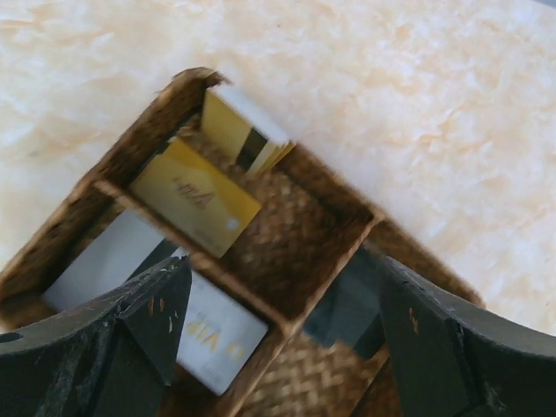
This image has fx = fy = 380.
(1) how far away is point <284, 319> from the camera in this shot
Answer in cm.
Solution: Approximately 23.5 centimeters.
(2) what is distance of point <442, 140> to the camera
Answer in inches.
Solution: Approximately 13.8 inches.
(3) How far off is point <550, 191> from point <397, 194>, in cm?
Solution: Approximately 16.9 centimeters.
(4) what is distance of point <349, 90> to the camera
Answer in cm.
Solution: Approximately 33.7 centimeters.
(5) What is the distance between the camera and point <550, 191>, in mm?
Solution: Approximately 370 millimeters.
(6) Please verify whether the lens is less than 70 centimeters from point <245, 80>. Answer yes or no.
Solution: Yes.
